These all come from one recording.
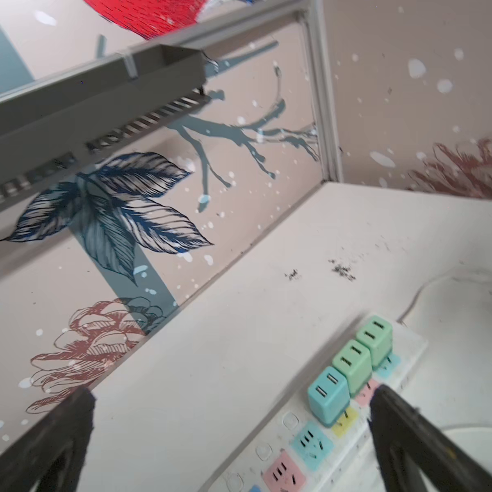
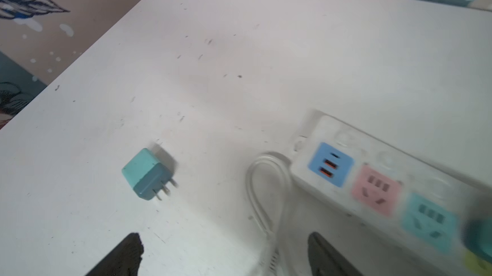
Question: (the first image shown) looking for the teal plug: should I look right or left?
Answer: right

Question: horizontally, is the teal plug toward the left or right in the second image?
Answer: left

